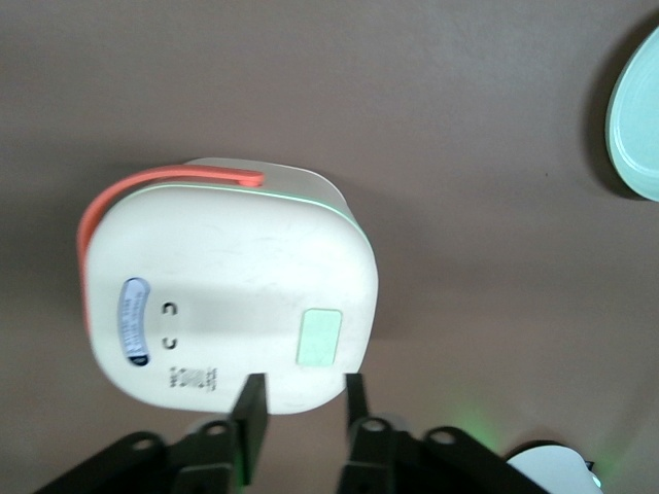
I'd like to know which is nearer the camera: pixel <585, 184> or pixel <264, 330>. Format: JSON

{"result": "pixel <264, 330>"}

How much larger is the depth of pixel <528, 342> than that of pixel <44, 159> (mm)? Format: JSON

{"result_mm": 126}

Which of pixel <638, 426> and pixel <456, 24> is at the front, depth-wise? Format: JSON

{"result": "pixel <456, 24>"}

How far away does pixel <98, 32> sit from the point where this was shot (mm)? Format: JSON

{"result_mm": 343}

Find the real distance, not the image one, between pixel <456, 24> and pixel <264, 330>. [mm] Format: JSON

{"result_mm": 323}

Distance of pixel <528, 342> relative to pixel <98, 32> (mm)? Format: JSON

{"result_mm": 573}

